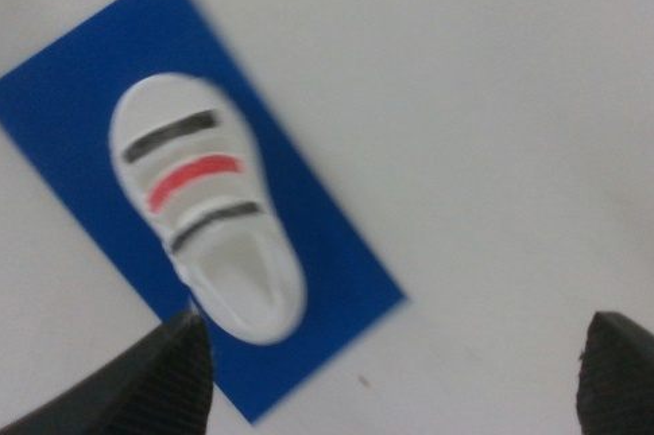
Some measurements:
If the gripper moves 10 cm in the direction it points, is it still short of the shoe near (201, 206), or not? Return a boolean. True
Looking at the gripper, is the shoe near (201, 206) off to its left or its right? I'm going with left.
